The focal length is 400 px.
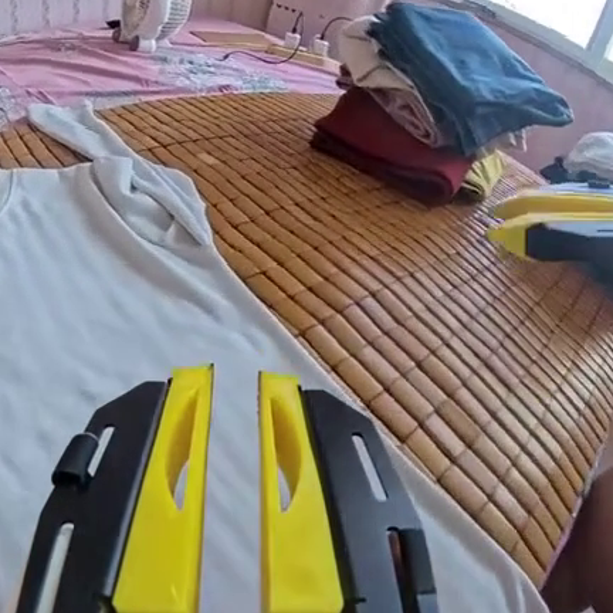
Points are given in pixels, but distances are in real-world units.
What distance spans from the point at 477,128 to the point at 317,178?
1.139ft

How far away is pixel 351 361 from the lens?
46.4cm

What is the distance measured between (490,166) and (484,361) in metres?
0.736

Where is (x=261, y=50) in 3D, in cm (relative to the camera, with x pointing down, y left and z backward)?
(-115.6, 15.4, -161.1)

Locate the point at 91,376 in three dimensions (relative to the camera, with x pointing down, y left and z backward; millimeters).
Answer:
(66, 211, -351)

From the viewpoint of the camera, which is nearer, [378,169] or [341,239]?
[341,239]

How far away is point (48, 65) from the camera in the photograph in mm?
1040

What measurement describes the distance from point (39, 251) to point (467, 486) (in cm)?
59.3

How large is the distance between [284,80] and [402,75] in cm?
67.2

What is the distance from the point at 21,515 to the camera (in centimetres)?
23.8

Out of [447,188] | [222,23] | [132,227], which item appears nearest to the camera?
[132,227]

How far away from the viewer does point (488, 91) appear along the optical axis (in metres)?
0.730

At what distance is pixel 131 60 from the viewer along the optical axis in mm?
1174

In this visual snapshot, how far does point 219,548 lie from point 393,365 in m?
0.295

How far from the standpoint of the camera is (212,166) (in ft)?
2.334

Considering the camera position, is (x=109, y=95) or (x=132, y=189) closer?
(x=132, y=189)

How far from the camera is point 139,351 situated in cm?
38.9

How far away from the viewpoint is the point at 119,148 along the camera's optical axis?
2.146ft

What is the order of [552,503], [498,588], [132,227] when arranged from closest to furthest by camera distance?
[498,588]
[552,503]
[132,227]

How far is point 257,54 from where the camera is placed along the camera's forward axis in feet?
5.054

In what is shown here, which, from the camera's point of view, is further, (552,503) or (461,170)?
(461,170)

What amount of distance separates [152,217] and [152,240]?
52mm

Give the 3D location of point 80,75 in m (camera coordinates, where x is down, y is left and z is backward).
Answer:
(-0.734, 0.644, -0.988)
